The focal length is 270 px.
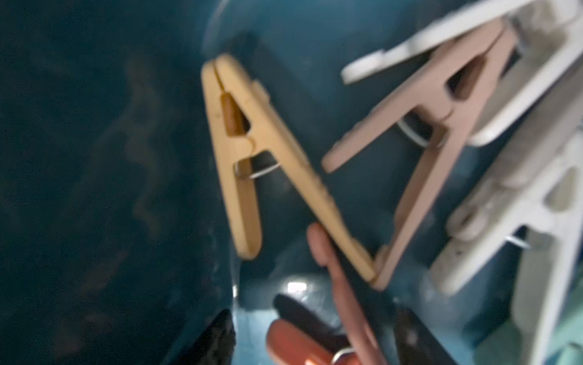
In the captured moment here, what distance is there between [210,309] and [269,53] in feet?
0.289

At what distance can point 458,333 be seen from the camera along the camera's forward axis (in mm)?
95

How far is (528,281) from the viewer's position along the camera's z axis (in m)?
0.082

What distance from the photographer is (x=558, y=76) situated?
0.064 metres

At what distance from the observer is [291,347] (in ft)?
0.333

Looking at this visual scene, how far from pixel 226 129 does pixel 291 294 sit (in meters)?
0.062

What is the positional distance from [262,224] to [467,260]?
0.067 metres

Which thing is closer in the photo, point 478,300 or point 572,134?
point 572,134

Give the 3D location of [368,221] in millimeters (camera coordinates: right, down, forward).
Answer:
(27, 13, 92)

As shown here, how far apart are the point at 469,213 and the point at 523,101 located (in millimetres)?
33

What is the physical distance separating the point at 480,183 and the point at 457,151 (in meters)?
0.020

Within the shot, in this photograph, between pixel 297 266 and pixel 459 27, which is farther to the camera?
pixel 297 266

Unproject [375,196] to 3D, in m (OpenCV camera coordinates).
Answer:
(0.029, 0.004, 0.090)

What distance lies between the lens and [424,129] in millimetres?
83

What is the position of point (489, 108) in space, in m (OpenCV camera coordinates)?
(0.056, -0.019, 0.071)

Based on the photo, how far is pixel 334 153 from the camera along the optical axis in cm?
8.0

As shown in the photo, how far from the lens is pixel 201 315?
0.100m

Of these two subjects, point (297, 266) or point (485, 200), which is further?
point (297, 266)

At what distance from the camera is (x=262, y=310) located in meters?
0.106

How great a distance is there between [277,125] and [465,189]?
64 mm

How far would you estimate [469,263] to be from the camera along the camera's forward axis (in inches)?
3.08
